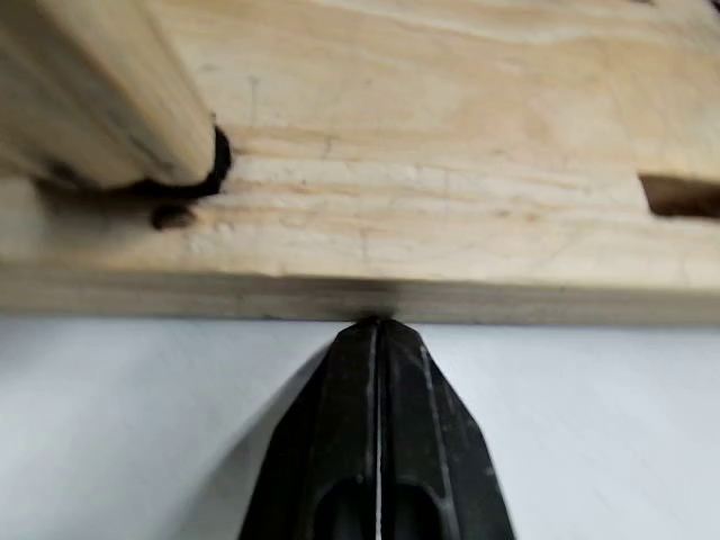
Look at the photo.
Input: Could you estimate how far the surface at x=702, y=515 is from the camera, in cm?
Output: approximately 9.5 cm
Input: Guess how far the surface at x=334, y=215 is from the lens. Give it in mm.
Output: approximately 74 mm
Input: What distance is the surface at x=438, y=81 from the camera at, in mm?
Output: approximately 94 mm
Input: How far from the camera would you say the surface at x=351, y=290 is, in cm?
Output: approximately 7.4 cm
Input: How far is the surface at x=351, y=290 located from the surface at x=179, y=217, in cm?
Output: approximately 3.7 cm
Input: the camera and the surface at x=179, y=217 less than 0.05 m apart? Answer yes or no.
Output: no
